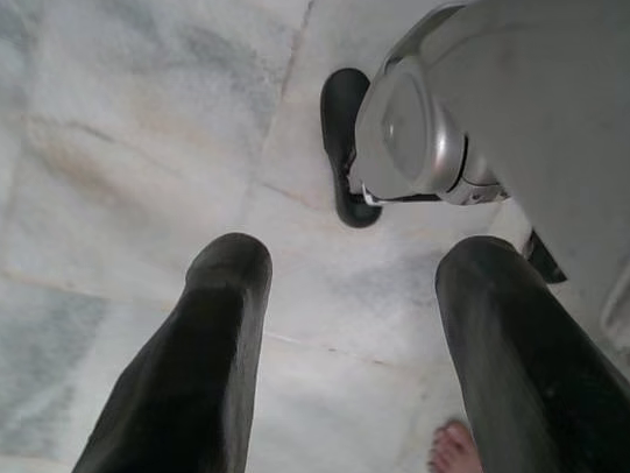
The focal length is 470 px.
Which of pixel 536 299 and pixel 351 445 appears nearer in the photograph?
pixel 536 299

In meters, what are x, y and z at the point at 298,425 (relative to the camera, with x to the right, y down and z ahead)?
(-0.022, 0.258, 0.625)

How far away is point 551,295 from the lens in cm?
8.3

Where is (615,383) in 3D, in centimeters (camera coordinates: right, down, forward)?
(4.2, 2.1, 6.3)

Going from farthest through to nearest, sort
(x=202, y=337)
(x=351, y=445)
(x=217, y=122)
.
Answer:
(x=351, y=445), (x=217, y=122), (x=202, y=337)

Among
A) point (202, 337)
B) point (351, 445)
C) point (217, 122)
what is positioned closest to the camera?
point (202, 337)

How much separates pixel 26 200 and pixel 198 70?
0.832 feet

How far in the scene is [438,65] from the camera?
7.61 inches

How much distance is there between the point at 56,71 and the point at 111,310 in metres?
0.283

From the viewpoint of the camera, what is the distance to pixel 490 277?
85 millimetres

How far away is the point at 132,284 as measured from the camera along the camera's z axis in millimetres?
574

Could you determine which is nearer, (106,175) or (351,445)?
(106,175)

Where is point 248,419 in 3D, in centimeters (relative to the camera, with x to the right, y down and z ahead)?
(-1.2, 3.3, 8.3)

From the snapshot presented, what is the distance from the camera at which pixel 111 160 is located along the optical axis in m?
0.542

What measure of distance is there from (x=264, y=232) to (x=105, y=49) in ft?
0.888

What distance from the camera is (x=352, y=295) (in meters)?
0.599

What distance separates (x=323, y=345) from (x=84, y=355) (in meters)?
0.303

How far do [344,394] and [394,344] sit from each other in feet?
0.316

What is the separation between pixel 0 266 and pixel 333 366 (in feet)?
1.410

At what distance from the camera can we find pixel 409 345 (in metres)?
0.619

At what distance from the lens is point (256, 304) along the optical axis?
87mm

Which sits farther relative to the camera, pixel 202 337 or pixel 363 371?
pixel 363 371

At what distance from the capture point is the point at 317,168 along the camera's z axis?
0.564 meters
